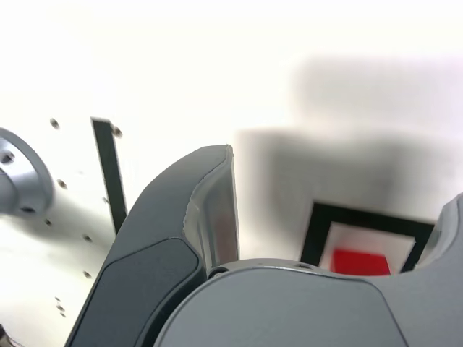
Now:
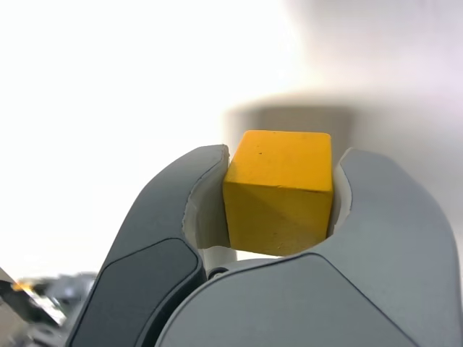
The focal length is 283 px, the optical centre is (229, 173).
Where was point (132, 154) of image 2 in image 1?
out of view
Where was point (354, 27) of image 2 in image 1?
out of view
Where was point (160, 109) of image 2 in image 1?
out of view
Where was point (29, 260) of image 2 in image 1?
out of view
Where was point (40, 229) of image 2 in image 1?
out of view
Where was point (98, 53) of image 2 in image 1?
out of view
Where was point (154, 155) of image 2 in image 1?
out of view
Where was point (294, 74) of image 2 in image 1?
out of view
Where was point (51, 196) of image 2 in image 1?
out of view
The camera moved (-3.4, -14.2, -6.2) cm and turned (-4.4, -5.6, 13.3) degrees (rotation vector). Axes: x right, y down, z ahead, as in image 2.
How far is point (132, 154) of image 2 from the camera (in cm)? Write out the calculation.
Same point in image 1: out of view, so can't triangulate
Depth by eye ≈ 22.1 cm
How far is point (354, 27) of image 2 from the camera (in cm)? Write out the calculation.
Same point in image 1: out of view, so can't triangulate
Depth by eye ≈ 13.8 cm
